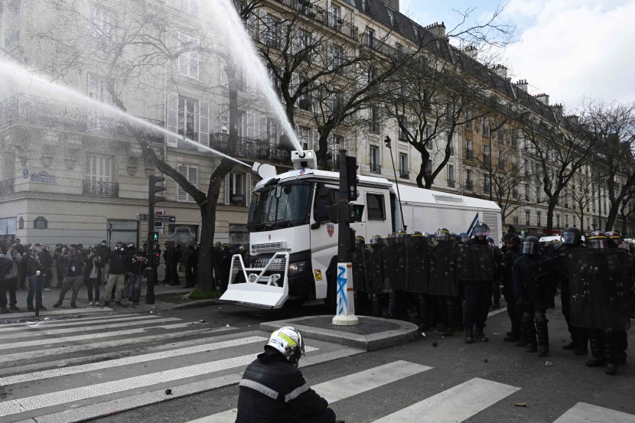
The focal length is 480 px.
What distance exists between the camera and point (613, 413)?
4.58m

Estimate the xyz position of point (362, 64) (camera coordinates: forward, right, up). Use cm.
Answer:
(1683, 157, 517)

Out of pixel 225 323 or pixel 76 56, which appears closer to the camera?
pixel 225 323

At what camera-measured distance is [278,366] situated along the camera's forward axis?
2900mm

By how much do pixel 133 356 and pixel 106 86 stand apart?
9.25 meters

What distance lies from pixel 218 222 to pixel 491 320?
1778cm

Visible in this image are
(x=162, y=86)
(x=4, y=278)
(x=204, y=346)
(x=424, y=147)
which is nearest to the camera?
(x=204, y=346)

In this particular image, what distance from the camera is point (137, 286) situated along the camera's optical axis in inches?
549

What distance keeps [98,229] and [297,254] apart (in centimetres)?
1401

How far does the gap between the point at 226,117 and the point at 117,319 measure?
8731 millimetres

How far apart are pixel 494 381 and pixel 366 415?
2003mm

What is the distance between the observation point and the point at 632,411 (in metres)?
4.66

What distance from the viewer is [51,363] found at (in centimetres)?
657

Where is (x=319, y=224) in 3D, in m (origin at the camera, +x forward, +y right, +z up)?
(10.20, 0.04, -0.28)

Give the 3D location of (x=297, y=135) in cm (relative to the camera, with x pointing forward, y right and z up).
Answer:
(1852, -76, 296)

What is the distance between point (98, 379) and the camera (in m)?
5.62

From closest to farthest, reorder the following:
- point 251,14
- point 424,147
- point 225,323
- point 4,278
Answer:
1. point 225,323
2. point 4,278
3. point 251,14
4. point 424,147

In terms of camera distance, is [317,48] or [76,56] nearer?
[76,56]

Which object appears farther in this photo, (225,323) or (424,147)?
(424,147)

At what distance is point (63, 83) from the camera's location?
46.2ft

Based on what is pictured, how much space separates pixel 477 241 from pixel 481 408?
425cm

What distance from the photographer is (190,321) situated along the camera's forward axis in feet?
35.3

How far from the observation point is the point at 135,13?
514 inches
